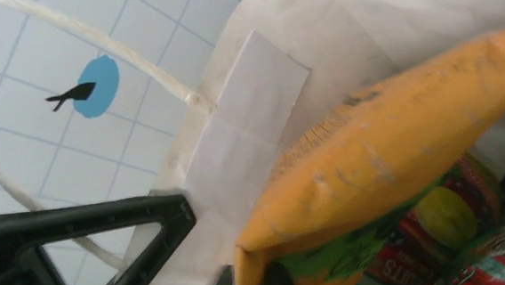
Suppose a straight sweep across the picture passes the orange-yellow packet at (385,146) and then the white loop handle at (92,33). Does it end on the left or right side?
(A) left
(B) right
(A)
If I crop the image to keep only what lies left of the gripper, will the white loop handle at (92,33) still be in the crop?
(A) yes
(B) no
(A)
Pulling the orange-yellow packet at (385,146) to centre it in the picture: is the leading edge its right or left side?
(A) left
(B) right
(A)
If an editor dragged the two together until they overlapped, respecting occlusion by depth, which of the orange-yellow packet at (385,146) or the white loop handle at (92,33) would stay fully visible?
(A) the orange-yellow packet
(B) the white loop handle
(A)
